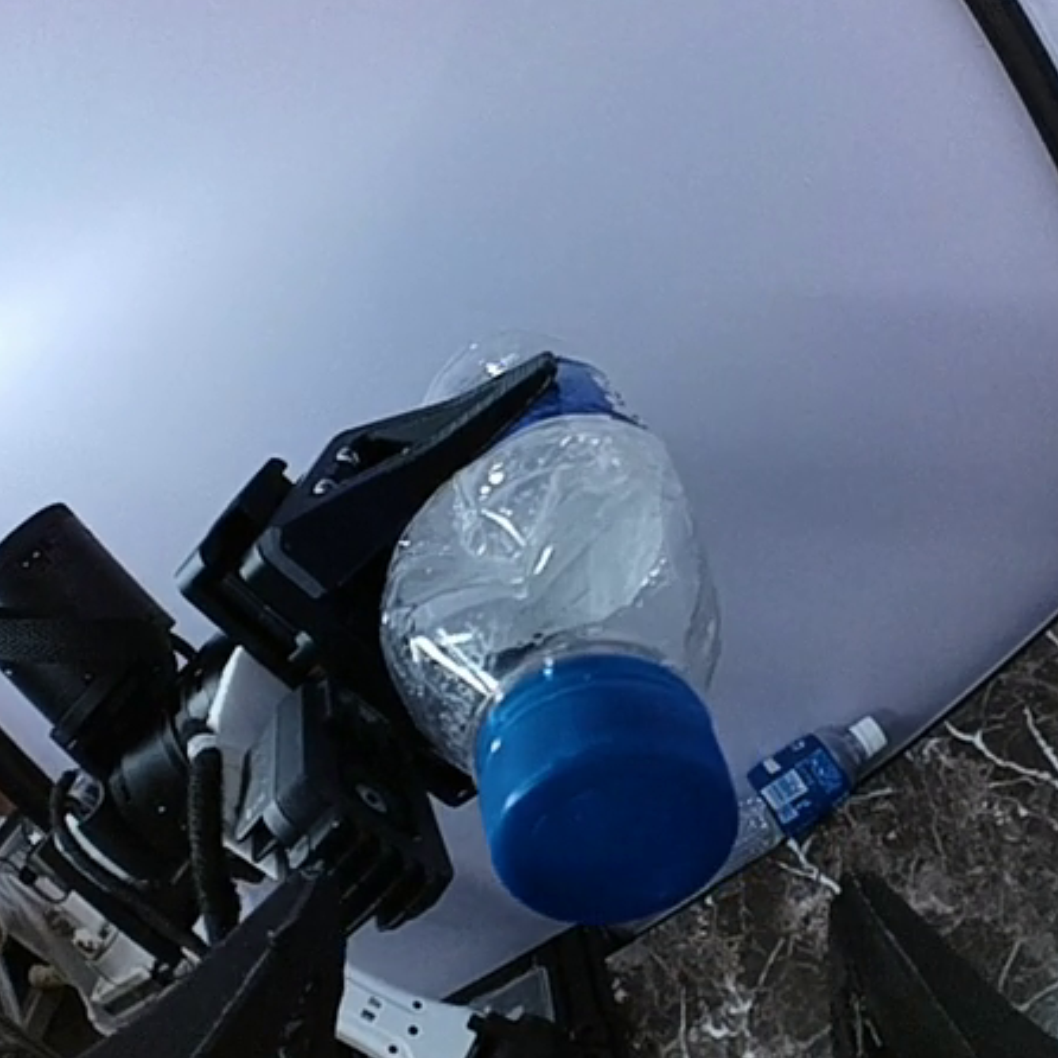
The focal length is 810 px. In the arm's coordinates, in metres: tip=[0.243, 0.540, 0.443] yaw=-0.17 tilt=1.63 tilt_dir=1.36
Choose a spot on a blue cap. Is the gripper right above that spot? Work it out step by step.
Blue cap: pixel (608, 798)
Going straight down, the gripper lands at: (586, 917)
Gap right in the picture ≈ 0.014 m
Gap up in the picture ≈ -0.002 m
Picture right, in the arm's axes = (cos(yaw), sin(yaw)) = (cos(-0.17), sin(-0.17)) = (0.986, -0.169)
Picture up, in the arm's axes = (-sin(yaw), cos(yaw)) = (0.169, 0.986)
Move = gap right × picture right + gap up × picture up = 0.014 × (0.986, -0.169) + (-0.002) × (0.169, 0.986) = (0.013, -0.004) m
Target = tip + move = (0.243, 0.540) + (0.013, -0.004) = (0.256, 0.536) m
Distance to move = √(0.013² + (-0.004)²) = 0.014 m
Lined up (within 0.02 m)? 0.014 < 0.02, so yes
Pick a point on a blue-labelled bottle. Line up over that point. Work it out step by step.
Blue-labelled bottle: pixel (549, 596)
Going straight down, the gripper lands at: (586, 917)
Gap right in the picture ≈ 0.009 m (as if seen from straight overhead; perspective puts the point's pixel left of the landing spot)
Gap up in the picture ≈ 0.043 m
Picture right, in the arm's axes = (cos(yaw), sin(yaw)) = (cos(-0.17), sin(-0.17)) = (0.986, -0.169)
Picture up, in the arm's axes = (-sin(yaw), cos(yaw)) = (0.169, 0.986)
Move = gap right × picture right + gap up × picture up = 0.009 × (0.986, -0.169) + 0.043 × (0.169, 0.986) = (0.016, 0.041) m
Target = tip + move = (0.243, 0.540) + (0.016, 0.041) = (0.259, 0.581) m
Distance to move = √(0.016² + 0.041²) = 0.044 m
Lined up before the move (within 0.02 m)? 0.044 ≥ 0.02, so no
